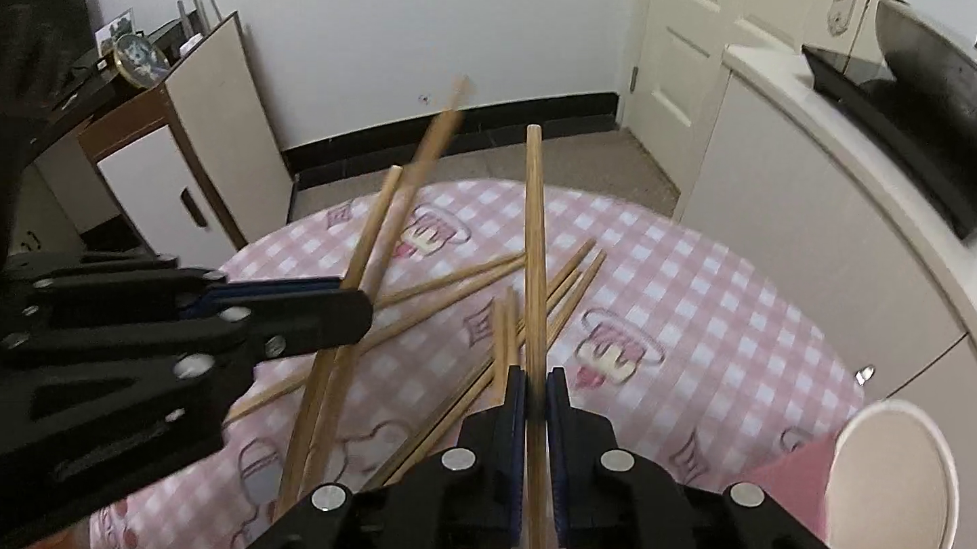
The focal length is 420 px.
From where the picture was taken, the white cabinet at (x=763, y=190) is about 16.0 inches away.
